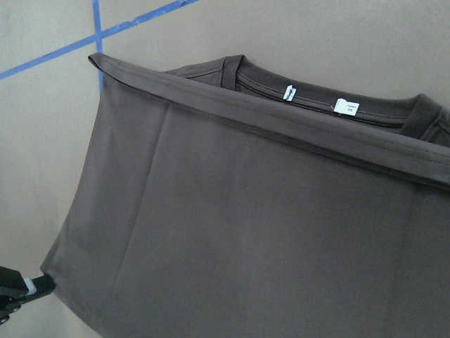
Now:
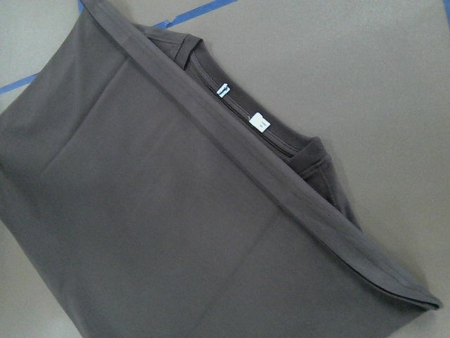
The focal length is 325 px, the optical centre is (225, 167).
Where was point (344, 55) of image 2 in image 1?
[363, 34]
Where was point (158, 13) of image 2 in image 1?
out of view
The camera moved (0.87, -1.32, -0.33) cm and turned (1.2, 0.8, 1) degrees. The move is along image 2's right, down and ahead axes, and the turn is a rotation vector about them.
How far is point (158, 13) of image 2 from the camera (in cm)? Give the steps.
Same point in image 1: out of view, so can't triangulate
Estimated depth ~ 38.0 cm
